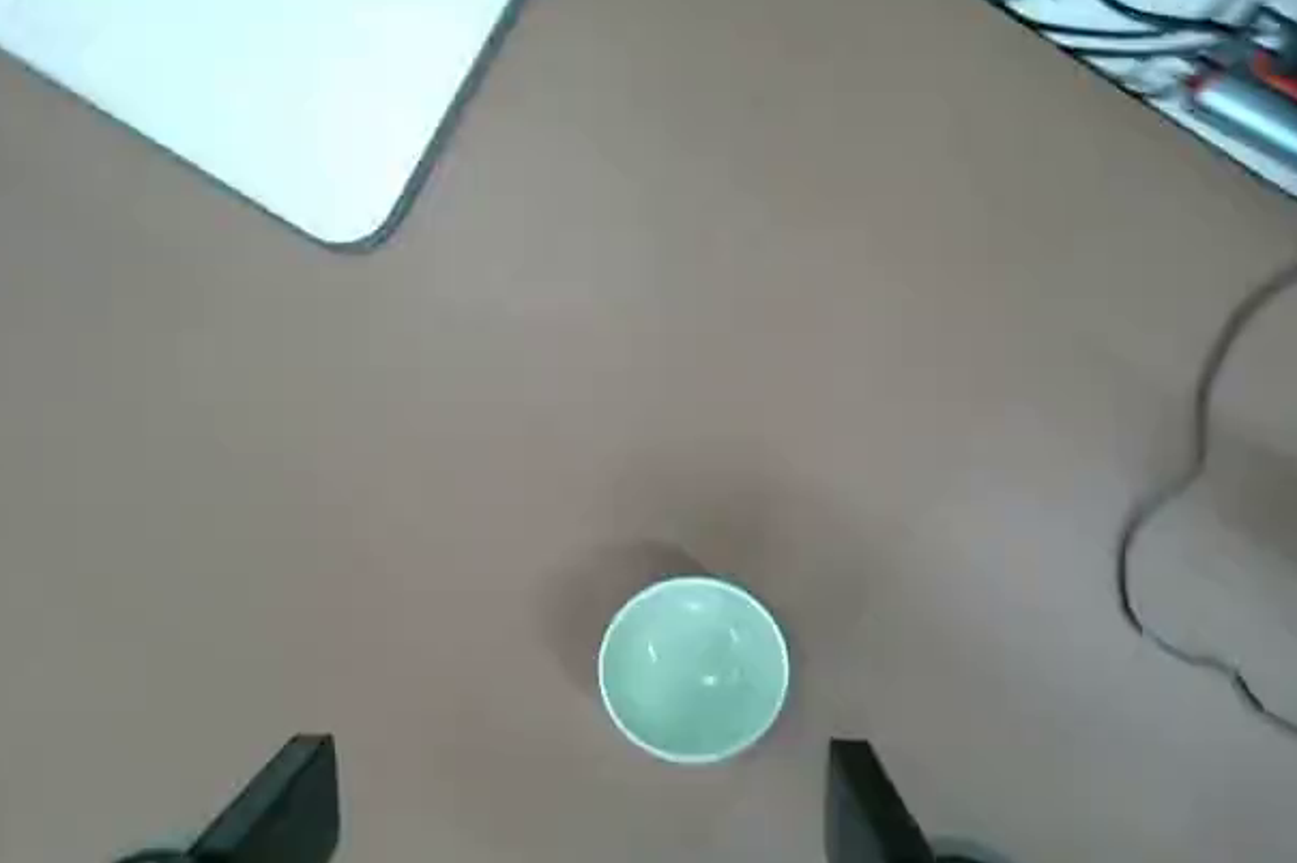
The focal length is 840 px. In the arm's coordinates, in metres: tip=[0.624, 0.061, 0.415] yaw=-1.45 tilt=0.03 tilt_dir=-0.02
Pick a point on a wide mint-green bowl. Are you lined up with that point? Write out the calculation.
Wide mint-green bowl: at (692, 657)
Where the gripper would land: (626, 498)
Error right in the picture ≈ 0.045 m
Error up in the picture ≈ -0.108 m
Picture right, in the arm's axes = (cos(yaw), sin(yaw)) = (cos(-1.45), sin(-1.45)) = (0.121, -0.993)
Picture up, in the arm's axes = (-sin(yaw), cos(yaw)) = (0.993, 0.121)
Move = error right · picture right + error up · picture up = 0.045 · (0.121, -0.993) + (-0.108) · (0.993, 0.121) = (-0.102, -0.058) m
New position = tip + move = (0.624, 0.061) + (-0.102, -0.058) = (0.522, 0.003) m
Distance to move = √((-0.102)² + (-0.058)²) = 0.117 m
Lined up (within 0.02 m)? 0.117 ≥ 0.02, so no
